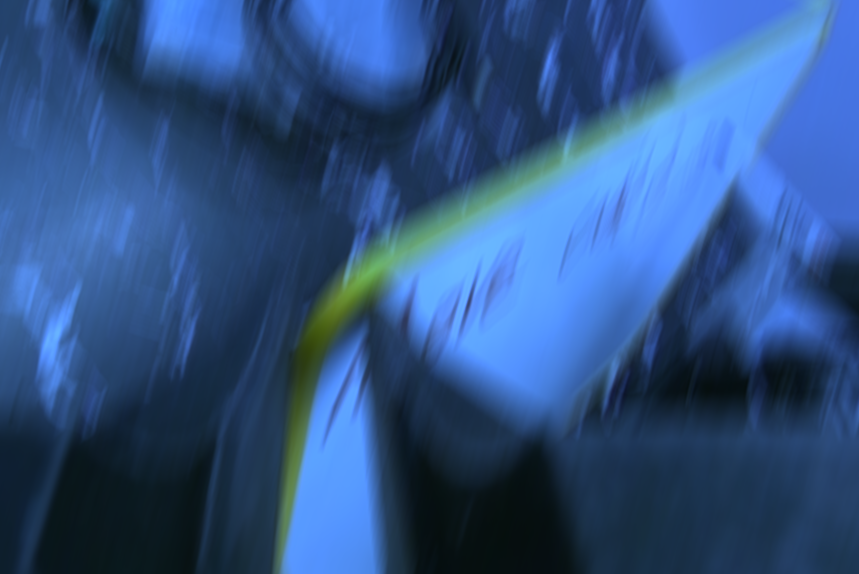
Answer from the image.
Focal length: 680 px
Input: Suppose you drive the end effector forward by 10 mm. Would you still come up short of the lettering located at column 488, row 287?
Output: yes
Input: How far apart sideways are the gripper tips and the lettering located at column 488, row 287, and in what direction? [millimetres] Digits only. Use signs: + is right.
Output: 46
